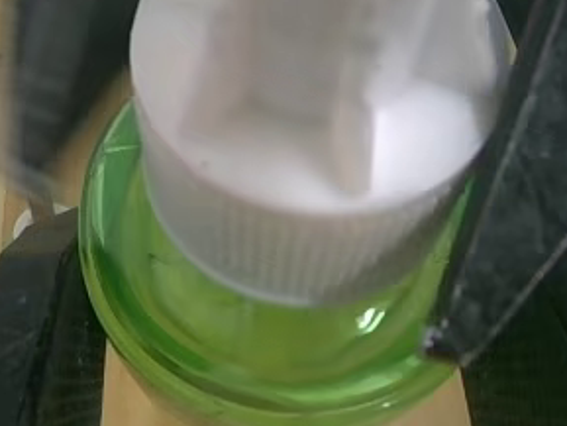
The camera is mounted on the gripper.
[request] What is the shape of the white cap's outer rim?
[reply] Round
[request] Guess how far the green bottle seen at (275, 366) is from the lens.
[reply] Estimated at 2.8 in.
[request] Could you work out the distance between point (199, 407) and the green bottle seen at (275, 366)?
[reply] My estimate is 0.3 in.
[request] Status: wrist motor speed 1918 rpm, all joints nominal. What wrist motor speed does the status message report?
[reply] 1918 rpm
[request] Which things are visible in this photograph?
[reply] A green bottle with a white ribbed cap, black gripper fingers and a light wooden surface are visible.
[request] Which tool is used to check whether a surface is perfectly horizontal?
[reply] A spirit level
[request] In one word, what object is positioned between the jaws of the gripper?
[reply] Bottle
